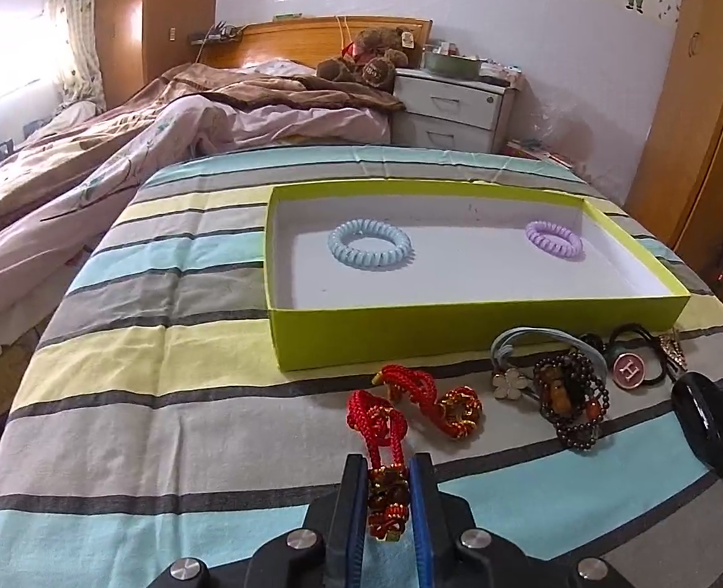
1. From the camera's viewpoint, is the white nightstand at pixel (450,109) closer in than the lime-green tray at pixel (475,329)? Yes or no?
No
2. Is the point at (492,438) more remote from the camera than the point at (352,237)? Yes or no?
No
3. what is distance of the rumpled quilt at pixel (84,193) to the camera
49 cm
4. Could you tell me how far apart the rumpled quilt at pixel (84,193) and the lime-green tray at pixel (475,329) really are?
63 cm
5. I need to know which of the point at (240,432) and the point at (614,379) is farther from the camera.
The point at (614,379)
6. From where the camera is, is the point at (556,319) the more distant one compared to the point at (606,518)? Yes or no?
Yes
7. For this image, determine the depth of the point at (156,534).
10 cm
